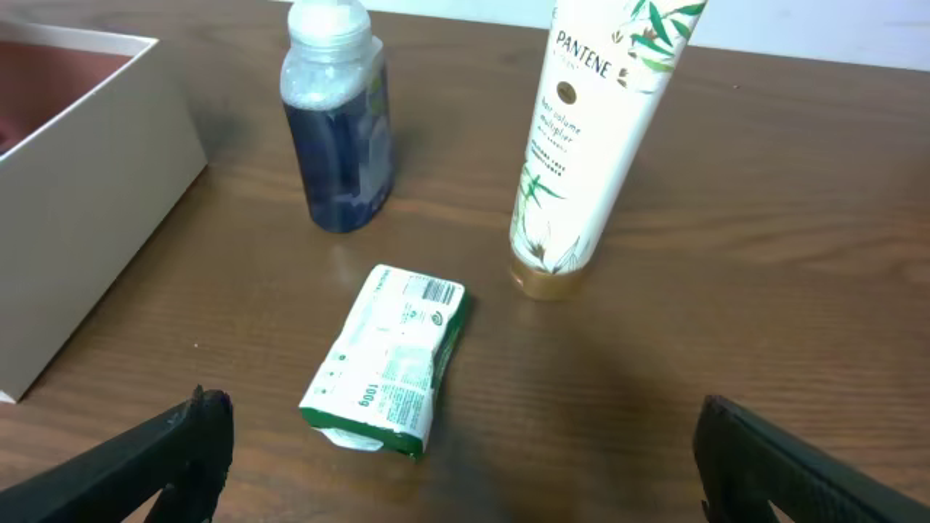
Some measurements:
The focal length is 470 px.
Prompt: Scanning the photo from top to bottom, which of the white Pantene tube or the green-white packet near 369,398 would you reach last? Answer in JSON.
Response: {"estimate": "the green-white packet"}

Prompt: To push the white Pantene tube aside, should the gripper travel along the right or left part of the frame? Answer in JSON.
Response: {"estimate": "right"}

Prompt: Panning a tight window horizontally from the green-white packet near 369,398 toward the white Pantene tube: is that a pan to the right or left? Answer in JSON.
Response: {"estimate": "right"}

